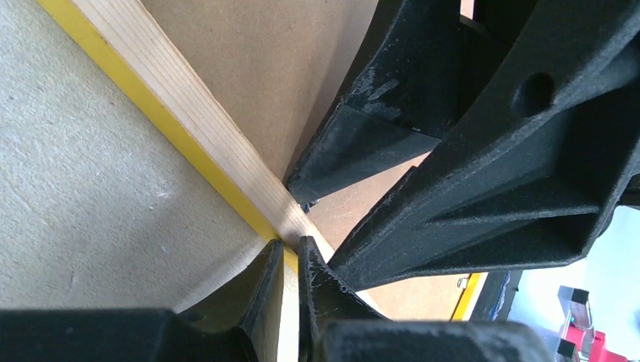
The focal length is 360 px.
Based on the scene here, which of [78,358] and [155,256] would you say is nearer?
[78,358]

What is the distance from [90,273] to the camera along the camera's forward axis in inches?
4.36

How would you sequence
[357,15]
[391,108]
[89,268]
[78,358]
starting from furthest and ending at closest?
[357,15]
[391,108]
[89,268]
[78,358]

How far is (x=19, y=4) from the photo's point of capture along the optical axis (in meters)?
0.09

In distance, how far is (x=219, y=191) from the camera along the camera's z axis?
0.14 m

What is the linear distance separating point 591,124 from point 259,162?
96mm

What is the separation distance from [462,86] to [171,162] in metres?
0.11

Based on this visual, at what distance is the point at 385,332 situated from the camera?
0.03 m

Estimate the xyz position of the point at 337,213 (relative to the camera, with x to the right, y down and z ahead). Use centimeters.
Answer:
(0.9, 1.7, 18.7)

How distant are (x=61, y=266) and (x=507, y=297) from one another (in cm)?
43.9

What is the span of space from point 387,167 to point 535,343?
0.12 metres

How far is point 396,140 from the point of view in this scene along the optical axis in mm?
146

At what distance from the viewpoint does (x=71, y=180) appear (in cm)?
10.4

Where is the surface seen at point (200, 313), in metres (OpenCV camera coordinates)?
(-0.024, 0.027, 0.073)

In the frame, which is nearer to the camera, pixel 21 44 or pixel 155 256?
pixel 21 44

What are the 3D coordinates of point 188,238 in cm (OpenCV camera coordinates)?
(-4.9, 2.2, 13.4)

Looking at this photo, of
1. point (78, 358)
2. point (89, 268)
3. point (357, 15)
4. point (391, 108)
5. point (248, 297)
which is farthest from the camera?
point (357, 15)

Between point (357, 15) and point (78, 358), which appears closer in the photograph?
point (78, 358)

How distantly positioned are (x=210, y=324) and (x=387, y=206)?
5.4cm

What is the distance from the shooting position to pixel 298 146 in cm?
16.3

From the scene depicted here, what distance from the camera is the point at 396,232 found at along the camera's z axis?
0.10 meters

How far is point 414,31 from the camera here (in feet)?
0.39

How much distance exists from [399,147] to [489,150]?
71 mm
